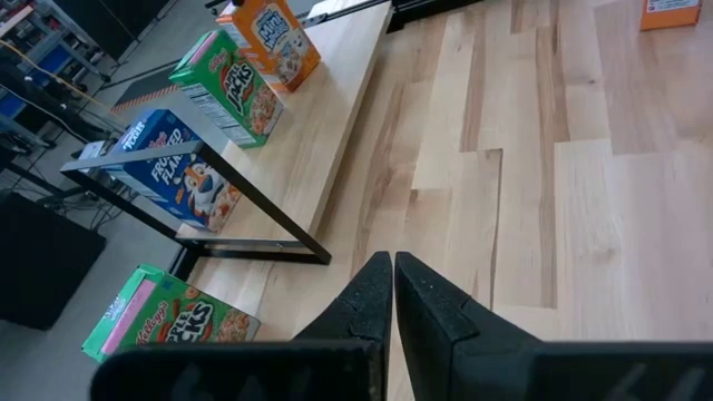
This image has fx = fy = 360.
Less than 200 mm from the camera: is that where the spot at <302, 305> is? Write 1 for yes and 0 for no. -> 0
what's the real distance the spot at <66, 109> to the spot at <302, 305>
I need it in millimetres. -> 3367 mm.
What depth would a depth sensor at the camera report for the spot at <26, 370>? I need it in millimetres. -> 1947 mm.
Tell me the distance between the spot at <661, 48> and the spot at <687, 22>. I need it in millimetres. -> 31 mm.
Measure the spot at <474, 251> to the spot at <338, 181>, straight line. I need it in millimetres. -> 184 mm.
